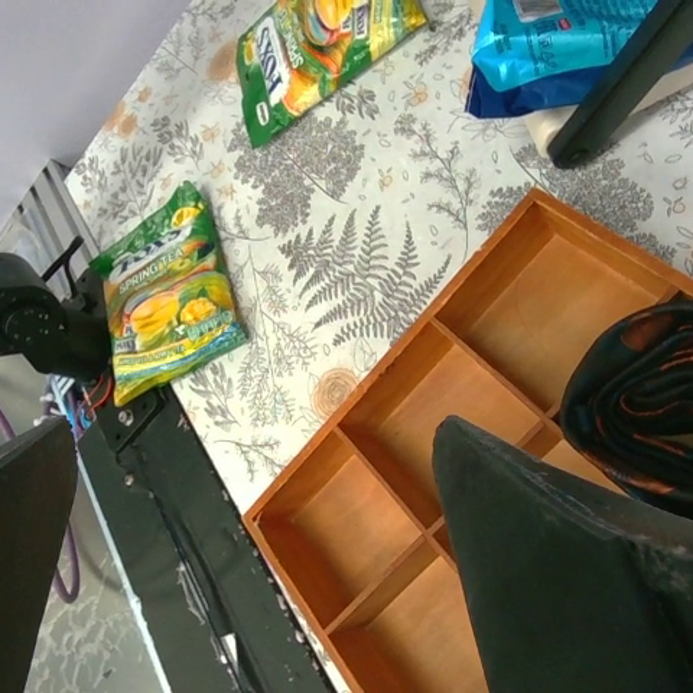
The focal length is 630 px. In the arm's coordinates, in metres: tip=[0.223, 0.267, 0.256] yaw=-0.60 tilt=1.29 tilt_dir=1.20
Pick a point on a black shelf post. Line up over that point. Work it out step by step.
Black shelf post: pixel (635, 72)
Where the gripper would land: (544, 507)
Offset right in the image ≈ 0.088 m
Offset up in the image ≈ 0.196 m
Image right, in the arm's axes = (cos(yaw), sin(yaw)) = (cos(-0.60), sin(-0.60)) = (0.825, -0.565)
Image up, in the arm's axes = (-sin(yaw), cos(yaw)) = (0.565, 0.825)
Move = offset right * image right + offset up * image up = 0.088 * (0.825, -0.565) + 0.196 * (0.565, 0.825) = (0.183, 0.112) m
New position = tip + move = (0.223, 0.267) + (0.183, 0.112) = (0.406, 0.379) m
Length of the move = sqrt(0.183^2 + 0.112^2) = 0.215 m
Lined up already (within 0.02 m)? 0.215 >= 0.02, so no
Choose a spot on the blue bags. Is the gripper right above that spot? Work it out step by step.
Blue bags: pixel (578, 36)
Where the gripper would land: (544, 507)
Offset right in the image ≈ 0.069 m
Offset up in the image ≈ 0.220 m
Image right, in the arm's axes = (cos(yaw), sin(yaw)) = (cos(-0.60), sin(-0.60)) = (0.825, -0.565)
Image up, in the arm's axes = (-sin(yaw), cos(yaw)) = (0.565, 0.825)
Move = offset right * image right + offset up * image up = 0.069 * (0.825, -0.565) + 0.220 * (0.565, 0.825) = (0.181, 0.143) m
New position = tip + move = (0.223, 0.267) + (0.181, 0.143) = (0.404, 0.410) m
Length of the move = sqrt(0.181^2 + 0.143^2) = 0.231 m
Lined up (within 0.02 m)? 0.231 >= 0.02, so no
